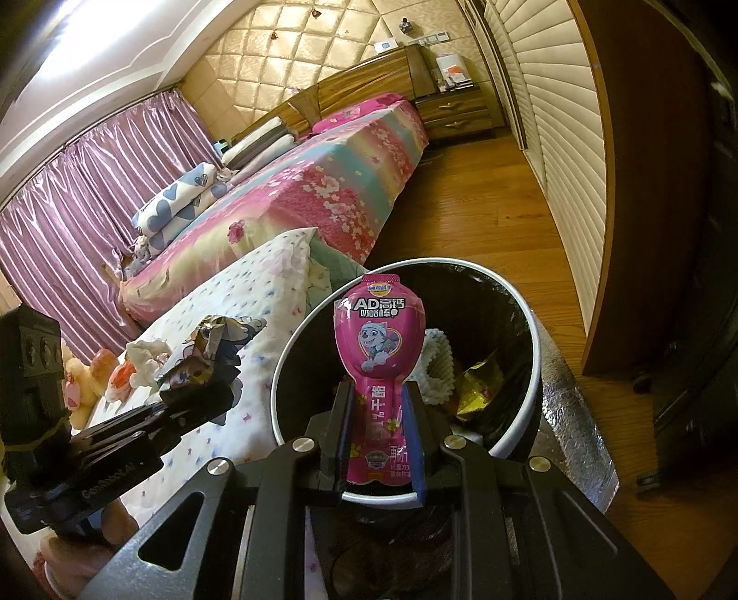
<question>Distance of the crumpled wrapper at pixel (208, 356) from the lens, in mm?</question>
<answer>about 132 mm</answer>
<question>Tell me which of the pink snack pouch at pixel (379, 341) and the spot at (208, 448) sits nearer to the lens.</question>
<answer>the pink snack pouch at pixel (379, 341)</answer>
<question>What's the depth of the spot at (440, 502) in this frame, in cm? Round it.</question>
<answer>about 6 cm</answer>
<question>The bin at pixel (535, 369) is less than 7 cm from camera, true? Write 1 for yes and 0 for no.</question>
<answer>0</answer>
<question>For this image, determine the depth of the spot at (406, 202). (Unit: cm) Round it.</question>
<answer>about 142 cm</answer>
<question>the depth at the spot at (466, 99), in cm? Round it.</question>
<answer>about 153 cm</answer>
